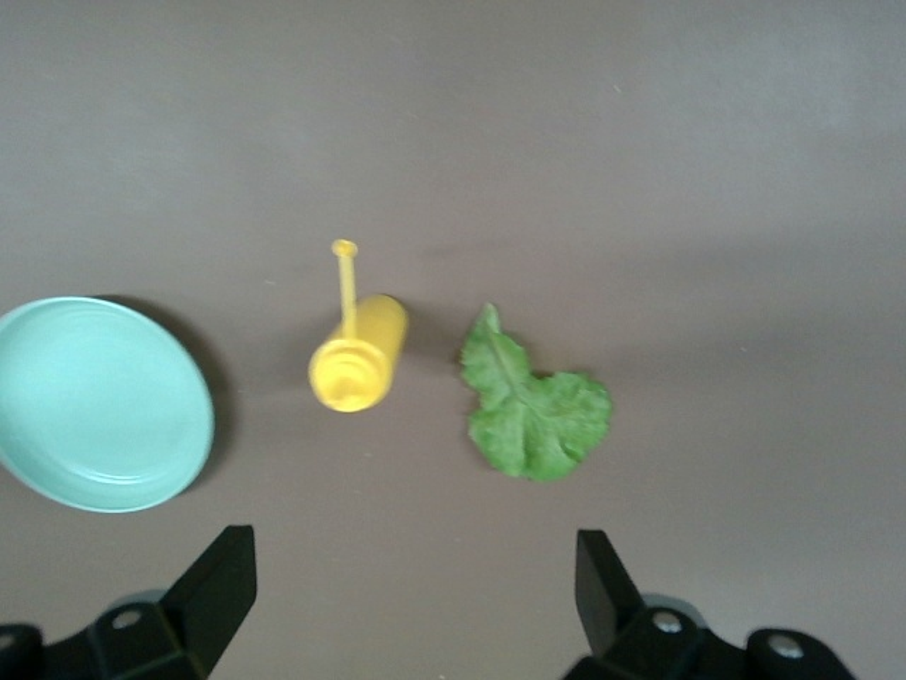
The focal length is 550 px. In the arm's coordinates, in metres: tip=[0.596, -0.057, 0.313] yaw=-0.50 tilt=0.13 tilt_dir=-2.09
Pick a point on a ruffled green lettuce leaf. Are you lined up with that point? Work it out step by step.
Ruffled green lettuce leaf: pixel (534, 412)
Spot straight below the gripper: (440, 322)
Gap right in the picture ≈ 0.080 m
Gap up in the picture ≈ -0.080 m
Picture right, in the arm's axes = (cos(yaw), sin(yaw)) = (cos(-0.50), sin(-0.50)) = (0.878, -0.479)
Picture up, in the arm's axes = (-sin(yaw), cos(yaw)) = (0.479, 0.878)
Move = gap right × picture right + gap up × picture up = 0.080 × (0.878, -0.479) + (-0.080) × (0.479, 0.878) = (0.032, -0.109) m
New position = tip + move = (0.596, -0.057) + (0.032, -0.109) = (0.628, -0.166) m
Distance to move = √(0.032² + (-0.109)²) = 0.114 m
Lined up (within 0.02 m)? 0.114 ≥ 0.02, so no
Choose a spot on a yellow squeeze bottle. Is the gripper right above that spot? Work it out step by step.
Yellow squeeze bottle: pixel (360, 361)
Spot straight below the gripper: (440, 322)
Gap right in the picture ≈ -0.044 m
Gap up in the picture ≈ 0.008 m (measured in the arm's xy plane; from this camera angle, the point appears below the landing spot)
Picture right, in the arm's axes = (cos(yaw), sin(yaw)) = (cos(-0.50), sin(-0.50)) = (0.878, -0.479)
Picture up, in the arm's axes = (-sin(yaw), cos(yaw)) = (0.479, 0.878)
Move = gap right × picture right + gap up × picture up = -0.044 × (0.878, -0.479) + 0.008 × (0.479, 0.878) = (-0.035, 0.028) m
New position = tip + move = (0.596, -0.057) + (-0.035, 0.028) = (0.561, -0.029) m
Distance to move = √((-0.035)² + 0.028²) = 0.045 m
Lined up (within 0.02 m)? 0.045 ≥ 0.02, so no
